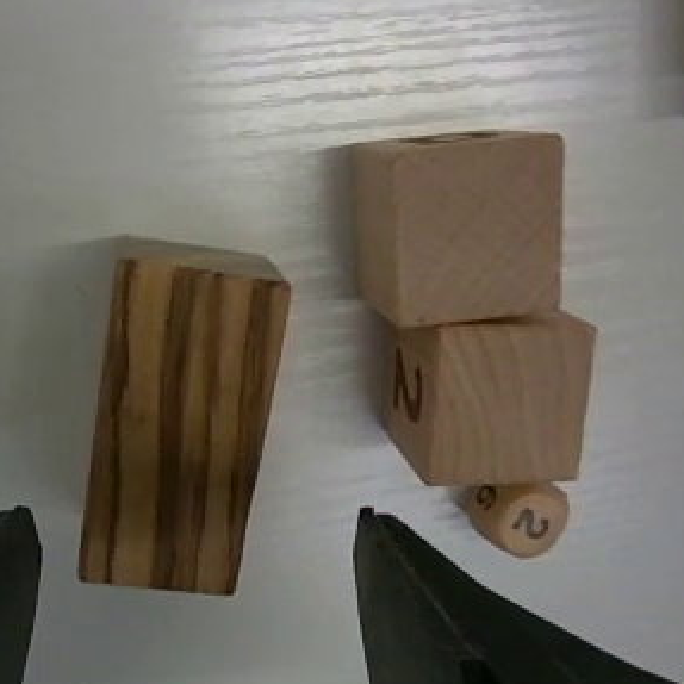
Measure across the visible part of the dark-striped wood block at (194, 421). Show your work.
Real span: about 2.8 cm
Opposite edges: (99, 409), (262, 431)
Span in the image = sqrt((262 - 99)^2 + (431 - 409)^2) = 164 px
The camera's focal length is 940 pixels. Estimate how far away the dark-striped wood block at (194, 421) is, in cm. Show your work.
Distance = focal length * real span / span in the image = 940 * 2.8 / 164 = 16.0 cm
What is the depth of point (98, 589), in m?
0.200
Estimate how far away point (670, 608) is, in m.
0.216
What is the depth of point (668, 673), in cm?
22.1
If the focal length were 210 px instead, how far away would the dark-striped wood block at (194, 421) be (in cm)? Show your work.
Distance = focal length * real span / span in the image = 210 * 2.8 / 164 = 3.6 cm
